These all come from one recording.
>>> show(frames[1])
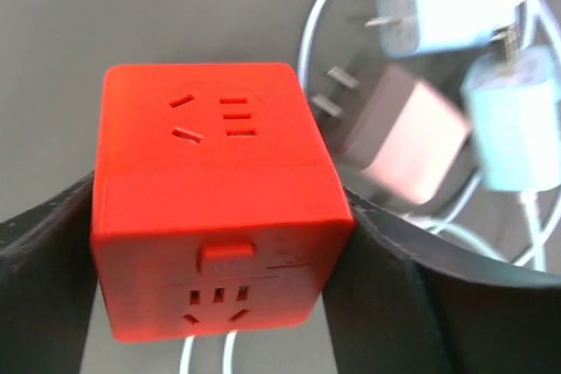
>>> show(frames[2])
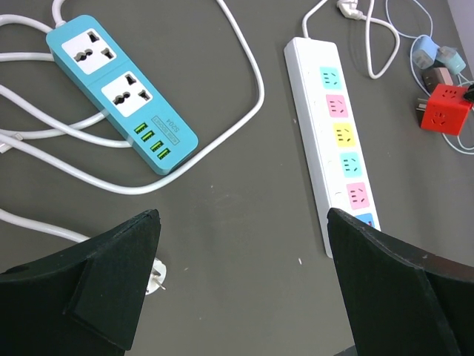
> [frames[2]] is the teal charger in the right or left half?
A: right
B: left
B
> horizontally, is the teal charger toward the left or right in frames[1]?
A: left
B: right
B
